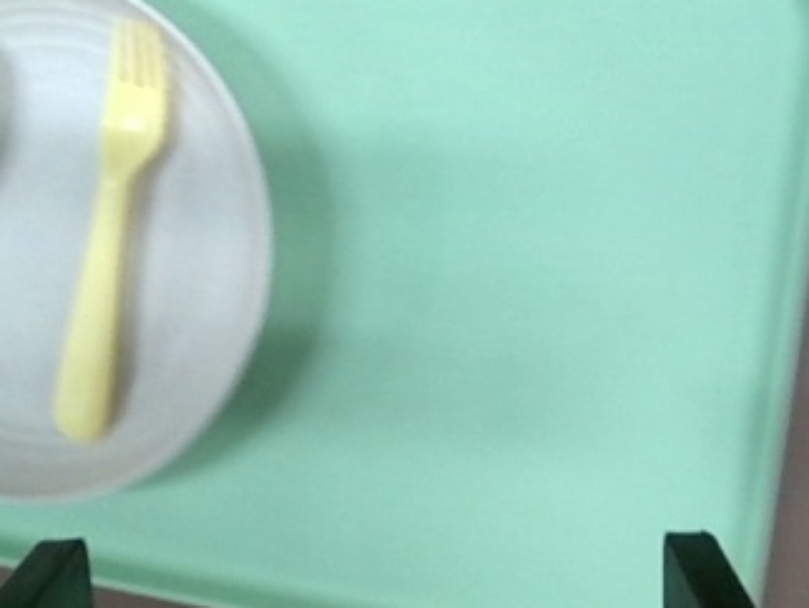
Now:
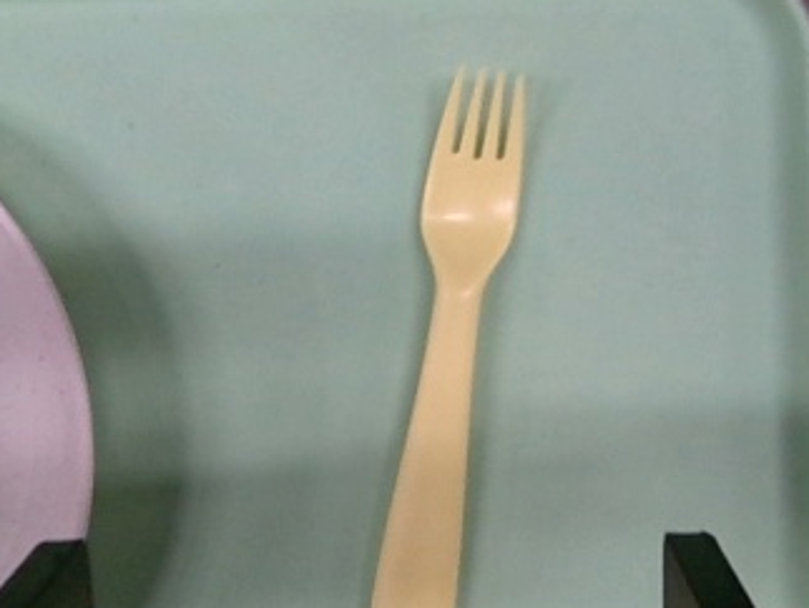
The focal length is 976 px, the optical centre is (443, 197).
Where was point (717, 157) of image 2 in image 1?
[741, 117]
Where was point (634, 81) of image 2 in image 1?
[686, 51]
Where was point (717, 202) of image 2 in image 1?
[735, 151]
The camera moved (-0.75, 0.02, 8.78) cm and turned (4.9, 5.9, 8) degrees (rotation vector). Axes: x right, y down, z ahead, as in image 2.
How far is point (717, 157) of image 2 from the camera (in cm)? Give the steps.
Same point in image 1: (741, 117)
Lens distortion: small
Corrected for the turn = (741, 117) rotated by (-4.9, -5.9, -8) degrees = (625, 169)
Disparity in x = 625 - 717 = -92 px
Pixels from centre = 625 - 443 = 182 px
Depth = (focal length × move right - pixels from centre × move ahead) / disparity = (976 × (-0.75) - 182 × 8.78) / (-92) = (-732 - 1597.96) / (-92) = -2329.96 / (-92) = 25.3 cm
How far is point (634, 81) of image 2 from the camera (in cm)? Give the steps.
Same point in image 1: (686, 51)
Lens distortion: small
Corrected for the turn = (686, 51) rotated by (-4.9, -5.9, -8) degrees = (564, 113)
Disparity in x = 564 - 634 = -70 px
Pixels from centre = 564 - 443 = 121 px
Depth = (focal length × move right - pixels from centre × move ahead) / disparity = (976 × (-0.75) - 121 × 8.78) / (-70) = (-732 - 1062.38) / (-70) = -1794.38 / (-70) = 25.6 cm
